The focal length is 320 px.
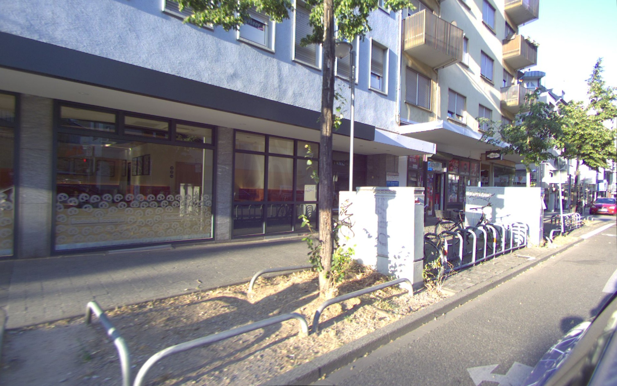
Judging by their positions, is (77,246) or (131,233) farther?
(131,233)

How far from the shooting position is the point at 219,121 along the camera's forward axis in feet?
24.2

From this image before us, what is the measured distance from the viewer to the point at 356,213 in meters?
5.71

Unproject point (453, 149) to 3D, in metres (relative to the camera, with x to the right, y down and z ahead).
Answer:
(7.64, -1.97, 16.30)

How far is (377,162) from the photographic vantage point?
12.8 metres

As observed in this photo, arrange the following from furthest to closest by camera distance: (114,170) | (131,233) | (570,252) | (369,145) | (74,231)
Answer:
1. (114,170)
2. (369,145)
3. (570,252)
4. (131,233)
5. (74,231)

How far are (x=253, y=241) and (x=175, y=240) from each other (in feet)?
6.08

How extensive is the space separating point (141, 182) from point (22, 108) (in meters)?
7.19

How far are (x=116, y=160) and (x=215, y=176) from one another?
1067 centimetres

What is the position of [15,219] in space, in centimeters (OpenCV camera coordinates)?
(-487, 50, 539)

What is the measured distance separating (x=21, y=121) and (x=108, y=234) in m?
2.35

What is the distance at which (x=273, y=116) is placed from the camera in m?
6.76

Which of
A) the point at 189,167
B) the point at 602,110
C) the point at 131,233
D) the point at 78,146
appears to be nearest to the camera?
the point at 131,233

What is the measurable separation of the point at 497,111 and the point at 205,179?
1952 centimetres

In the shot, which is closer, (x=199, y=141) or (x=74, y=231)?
(x=74, y=231)

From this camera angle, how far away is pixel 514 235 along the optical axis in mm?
9393

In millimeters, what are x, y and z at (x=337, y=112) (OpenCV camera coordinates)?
(437, -977, 4237)

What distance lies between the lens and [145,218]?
6.83m

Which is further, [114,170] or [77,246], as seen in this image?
[114,170]

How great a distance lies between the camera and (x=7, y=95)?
5718 mm

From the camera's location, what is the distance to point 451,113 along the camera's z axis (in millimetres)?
16721

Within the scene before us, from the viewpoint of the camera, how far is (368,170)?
13.0m

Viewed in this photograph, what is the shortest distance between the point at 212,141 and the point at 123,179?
940 centimetres
